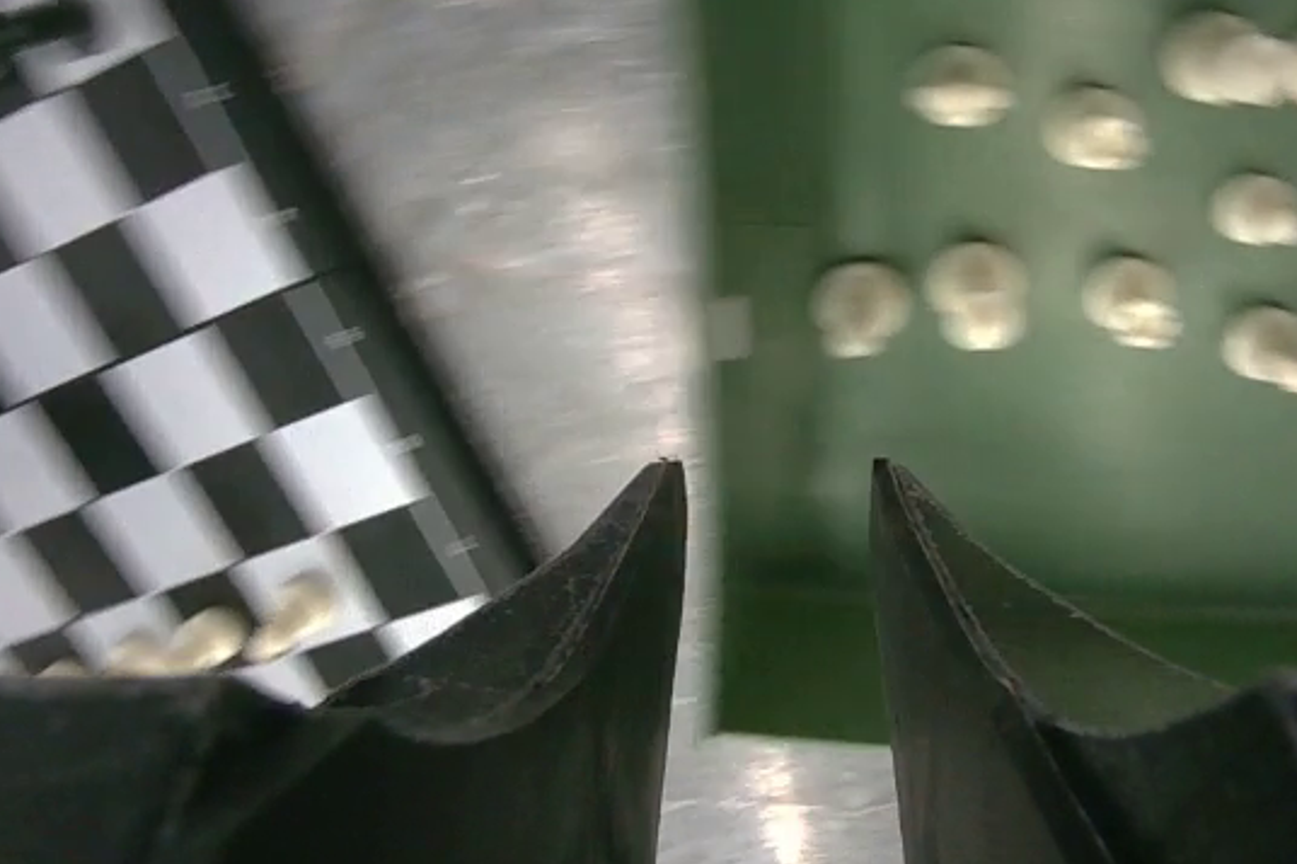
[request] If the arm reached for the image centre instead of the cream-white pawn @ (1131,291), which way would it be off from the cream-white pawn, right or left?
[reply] Left.
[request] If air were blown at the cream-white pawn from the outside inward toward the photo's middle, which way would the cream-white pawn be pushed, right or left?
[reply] Left.
